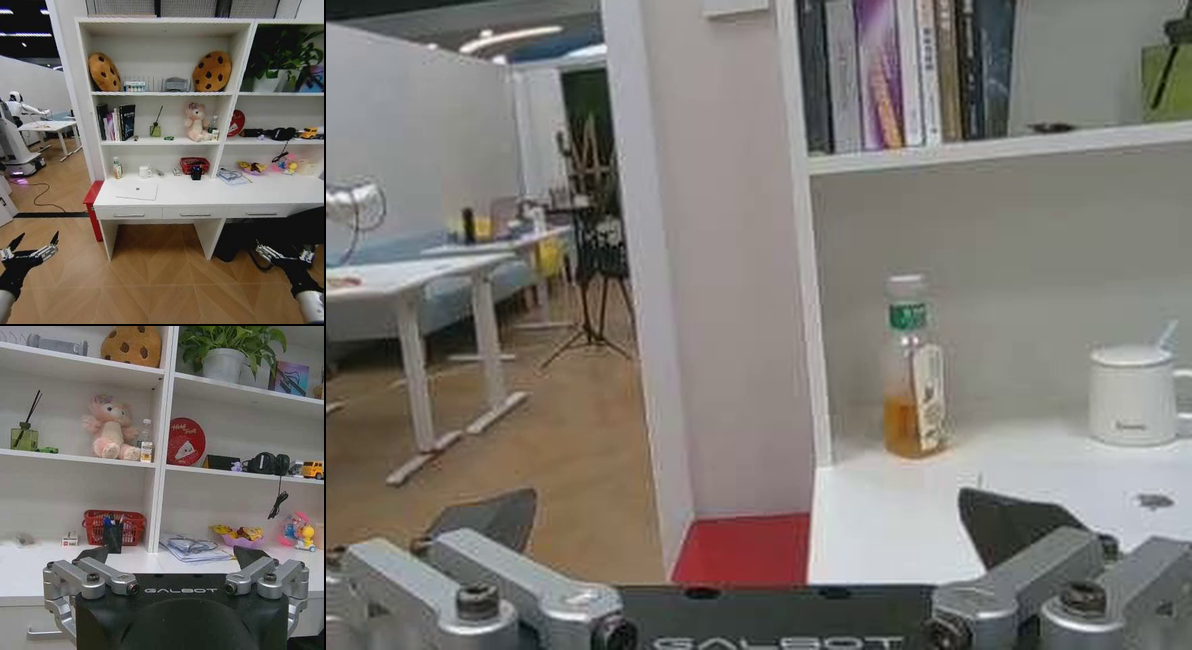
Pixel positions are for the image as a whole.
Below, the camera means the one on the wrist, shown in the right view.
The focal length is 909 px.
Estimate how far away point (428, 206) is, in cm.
616.5
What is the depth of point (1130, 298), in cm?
113.9
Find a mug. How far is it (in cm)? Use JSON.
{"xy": [1144, 392], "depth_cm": 94.2}
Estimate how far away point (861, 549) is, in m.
0.801
